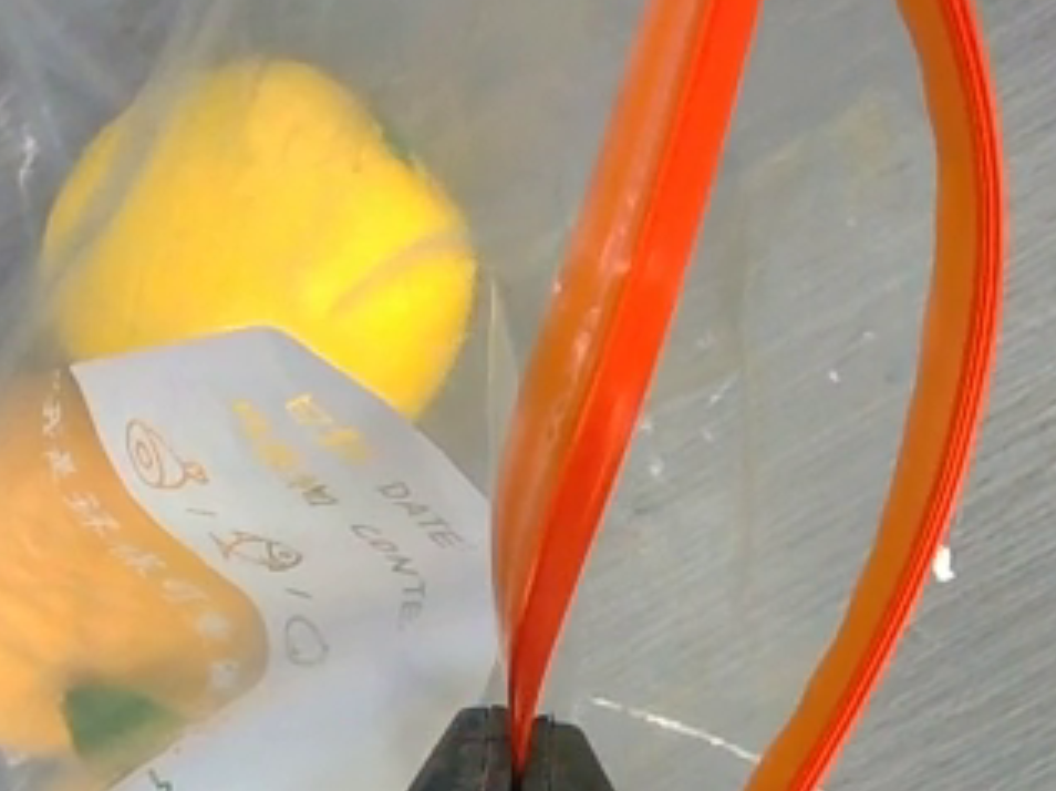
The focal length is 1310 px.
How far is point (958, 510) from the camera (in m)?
0.332
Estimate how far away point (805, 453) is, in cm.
32.7
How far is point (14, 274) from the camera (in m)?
0.307
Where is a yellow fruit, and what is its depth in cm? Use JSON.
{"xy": [313, 237], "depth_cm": 27.3}
